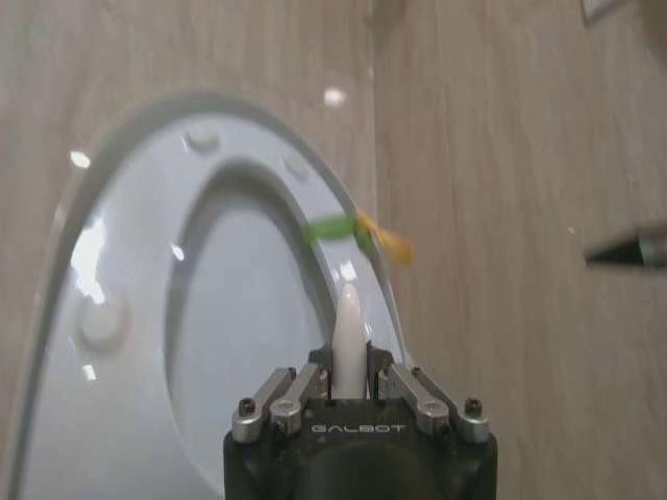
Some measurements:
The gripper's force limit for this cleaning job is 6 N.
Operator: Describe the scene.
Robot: A robot gripper is in front of a white toilet seat and lid, with a pale rounded object between its jaws. A small green and yellow-orange item is attached at the seat's edge. Behind are beige, streaked tiles, and a dark pointed object pokes in from the right.
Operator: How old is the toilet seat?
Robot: The photo can't show how old the toilet seat is.
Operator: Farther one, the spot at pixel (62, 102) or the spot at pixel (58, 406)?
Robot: The spot at pixel (62, 102).
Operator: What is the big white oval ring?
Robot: It is a toilet seat, seen with small round bumpers on it.
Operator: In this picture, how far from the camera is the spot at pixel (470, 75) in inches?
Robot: 30.6 inches.
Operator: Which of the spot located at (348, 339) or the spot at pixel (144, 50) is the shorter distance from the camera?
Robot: The spot located at (348, 339).
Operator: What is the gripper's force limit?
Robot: The gripper's force limit is 6 N.
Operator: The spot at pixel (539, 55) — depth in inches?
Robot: 25.4 inches.
